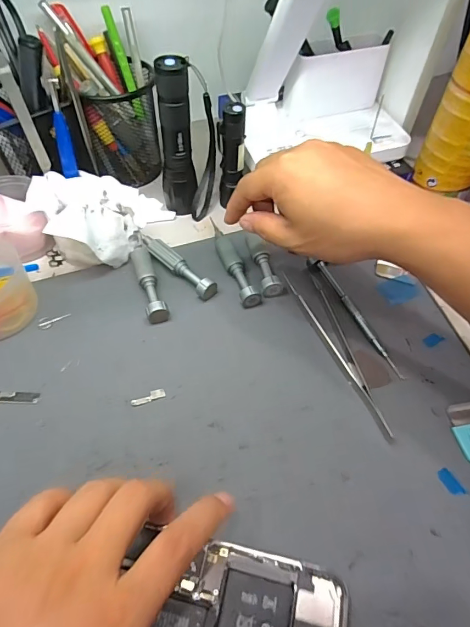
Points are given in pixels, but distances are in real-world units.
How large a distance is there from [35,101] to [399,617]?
16.95 inches

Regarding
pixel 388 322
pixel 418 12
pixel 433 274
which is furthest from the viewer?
pixel 418 12

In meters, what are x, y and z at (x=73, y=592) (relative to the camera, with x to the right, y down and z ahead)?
(-0.064, 0.110, 0.165)

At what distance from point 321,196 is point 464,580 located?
0.23m

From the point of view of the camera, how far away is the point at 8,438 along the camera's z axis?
0.27 metres

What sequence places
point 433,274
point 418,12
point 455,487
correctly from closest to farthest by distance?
point 433,274
point 455,487
point 418,12

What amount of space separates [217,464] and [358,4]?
0.49 metres

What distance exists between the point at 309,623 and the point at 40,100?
0.41 meters

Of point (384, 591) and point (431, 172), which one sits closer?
point (384, 591)

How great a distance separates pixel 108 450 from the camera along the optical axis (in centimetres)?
26.7

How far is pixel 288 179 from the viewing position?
9.63 inches

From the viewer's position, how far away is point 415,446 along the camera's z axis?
0.906ft

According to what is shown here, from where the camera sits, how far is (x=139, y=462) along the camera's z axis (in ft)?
0.87

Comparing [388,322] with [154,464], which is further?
[388,322]

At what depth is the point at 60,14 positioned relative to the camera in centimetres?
37.1

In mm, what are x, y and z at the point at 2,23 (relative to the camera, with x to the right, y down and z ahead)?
(-194, -242, 349)

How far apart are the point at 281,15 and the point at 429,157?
0.20 metres

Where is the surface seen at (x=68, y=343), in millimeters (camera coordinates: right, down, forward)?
(-126, 23, 317)

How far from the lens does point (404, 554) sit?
9.37 inches

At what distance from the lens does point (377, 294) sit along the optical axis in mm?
359

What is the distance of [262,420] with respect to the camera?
0.28 metres

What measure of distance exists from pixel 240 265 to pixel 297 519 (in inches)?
7.78
